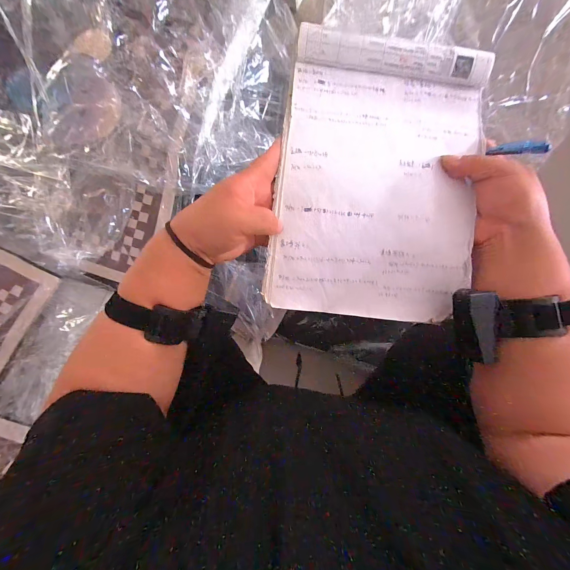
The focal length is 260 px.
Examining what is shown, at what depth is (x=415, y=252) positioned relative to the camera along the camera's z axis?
0.275 metres

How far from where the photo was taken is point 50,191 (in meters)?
0.496

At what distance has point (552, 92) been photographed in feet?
2.211

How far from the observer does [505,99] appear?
65.5 centimetres

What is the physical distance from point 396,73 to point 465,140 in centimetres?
10.5

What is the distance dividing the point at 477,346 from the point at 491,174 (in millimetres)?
169

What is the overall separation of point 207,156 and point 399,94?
40.2cm

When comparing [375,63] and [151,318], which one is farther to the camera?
[375,63]

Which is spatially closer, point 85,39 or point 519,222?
point 519,222

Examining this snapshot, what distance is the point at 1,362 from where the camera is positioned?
48.4 centimetres

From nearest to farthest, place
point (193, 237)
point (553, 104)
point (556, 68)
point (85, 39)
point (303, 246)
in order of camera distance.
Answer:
1. point (193, 237)
2. point (303, 246)
3. point (85, 39)
4. point (556, 68)
5. point (553, 104)

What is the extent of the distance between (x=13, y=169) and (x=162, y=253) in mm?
548

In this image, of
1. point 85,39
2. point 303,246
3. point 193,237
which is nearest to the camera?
point 193,237

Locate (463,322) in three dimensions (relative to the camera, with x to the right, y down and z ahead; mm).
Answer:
(176, 37, 254)

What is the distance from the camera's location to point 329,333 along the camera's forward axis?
0.673 meters

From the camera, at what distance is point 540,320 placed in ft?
0.780

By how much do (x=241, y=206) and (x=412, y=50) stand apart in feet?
0.830

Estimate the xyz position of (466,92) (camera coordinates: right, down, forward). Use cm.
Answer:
(20.3, -21.6, 28.9)

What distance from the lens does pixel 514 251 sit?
9.99 inches

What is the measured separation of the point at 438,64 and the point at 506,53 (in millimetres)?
644

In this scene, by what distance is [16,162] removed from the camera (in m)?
0.510

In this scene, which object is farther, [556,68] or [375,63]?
[556,68]

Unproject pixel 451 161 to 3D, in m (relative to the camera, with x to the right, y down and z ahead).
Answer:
(0.172, -0.127, 0.267)
